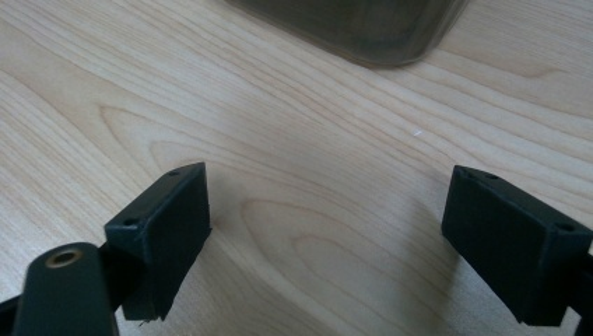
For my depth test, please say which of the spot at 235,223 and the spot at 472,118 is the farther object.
the spot at 472,118
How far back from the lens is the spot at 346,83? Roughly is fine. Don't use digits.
thirteen centimetres
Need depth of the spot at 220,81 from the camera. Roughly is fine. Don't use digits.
thirteen centimetres
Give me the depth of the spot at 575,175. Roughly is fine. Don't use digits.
eleven centimetres
